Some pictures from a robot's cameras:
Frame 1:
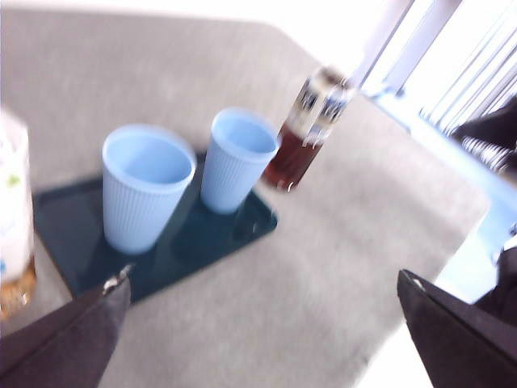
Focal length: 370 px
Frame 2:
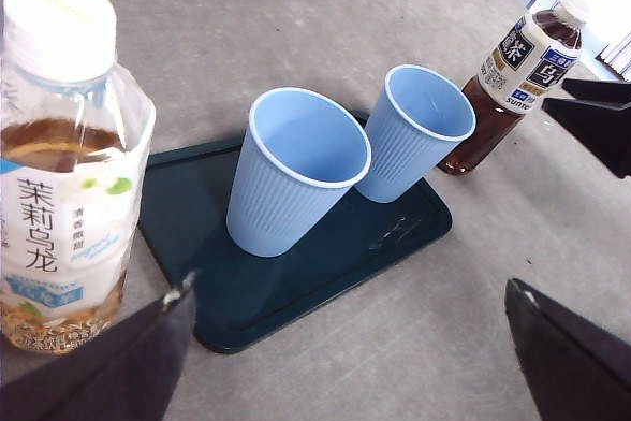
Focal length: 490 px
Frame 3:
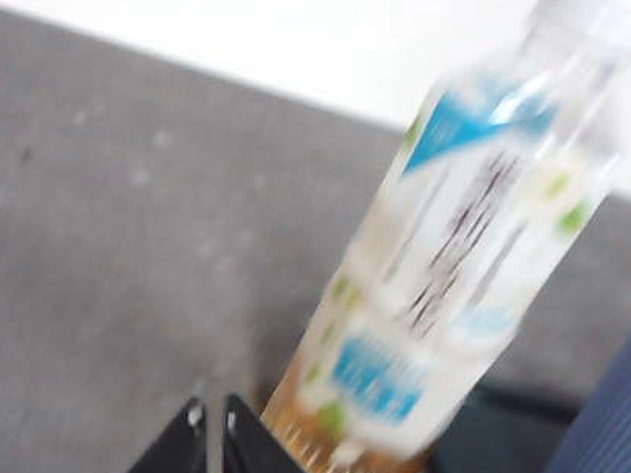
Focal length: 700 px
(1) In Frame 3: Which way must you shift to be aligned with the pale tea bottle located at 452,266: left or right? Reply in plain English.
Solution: To reach the pale tea bottle located at 452,266, the hand has to go right.
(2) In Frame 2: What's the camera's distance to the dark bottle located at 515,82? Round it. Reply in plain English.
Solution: The dark bottle located at 515,82 appears at a camera distance of 18 in.
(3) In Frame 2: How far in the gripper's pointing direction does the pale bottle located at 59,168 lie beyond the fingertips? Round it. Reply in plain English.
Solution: Depth-wise, along the approach, the pale bottle located at 59,168 lies in front of the fingers by 2 in.
